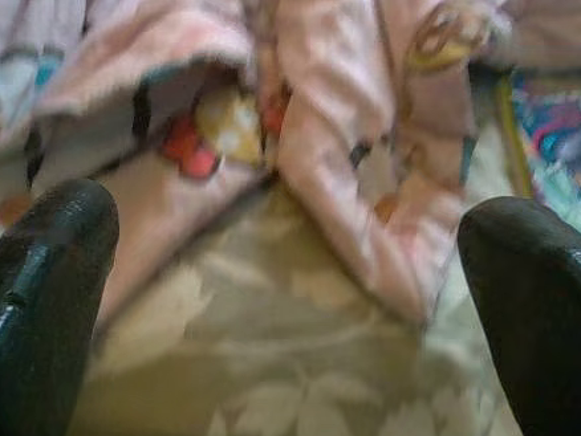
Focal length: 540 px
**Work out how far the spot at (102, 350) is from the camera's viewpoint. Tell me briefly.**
About 29.5 cm.

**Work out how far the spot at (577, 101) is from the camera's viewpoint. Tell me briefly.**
About 44.5 cm.

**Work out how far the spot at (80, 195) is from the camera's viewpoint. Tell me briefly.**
About 8.9 cm.

